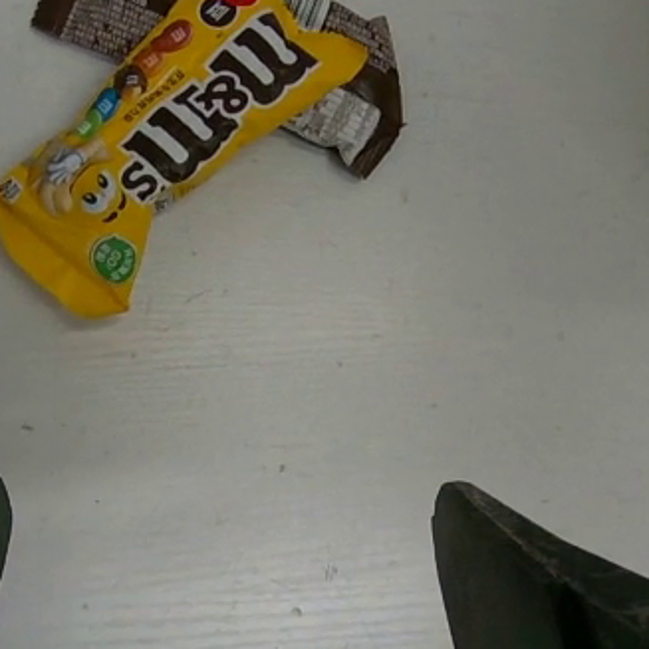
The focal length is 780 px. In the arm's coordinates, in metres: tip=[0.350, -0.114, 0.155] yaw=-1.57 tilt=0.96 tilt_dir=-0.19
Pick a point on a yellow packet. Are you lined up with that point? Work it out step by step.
Yellow packet: at (227, 66)
Spot straight below the gripper: (132, 475)
Offset right in the image ≈ 0.024 m
Offset up in the image ≈ 0.135 m
Image right, in the arm's axes = (cos(yaw), sin(yaw)) = (cos(-1.57), sin(-1.57)) = (0.001, -1.000)
Image up, in the arm's axes = (-sin(yaw), cos(yaw)) = (1.000, 0.001)
Move = offset right × image right + offset up × image up = 0.024 × (0.001, -1.000) + 0.135 × (1.000, 0.001) = (0.135, -0.024) m
Goal = tip + move = (0.350, -0.114) + (0.135, -0.024) = (0.485, -0.138) m
Length of the move = √(0.135² + (-0.024)²) = 0.137 m
Lined up (within 0.02 m)? 0.137 ≥ 0.02, so no
